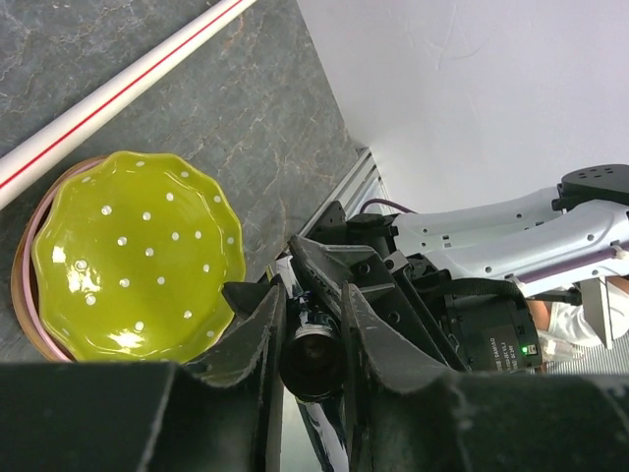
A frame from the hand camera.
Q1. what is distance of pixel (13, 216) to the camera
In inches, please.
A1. 11.3 inches

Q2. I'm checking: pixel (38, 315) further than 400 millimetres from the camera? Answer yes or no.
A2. No

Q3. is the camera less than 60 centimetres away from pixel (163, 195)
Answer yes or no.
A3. Yes

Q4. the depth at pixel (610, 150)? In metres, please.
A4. 0.652 metres

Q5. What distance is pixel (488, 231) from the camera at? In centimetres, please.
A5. 44.7 centimetres

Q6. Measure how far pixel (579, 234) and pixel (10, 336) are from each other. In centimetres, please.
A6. 46.0 centimetres

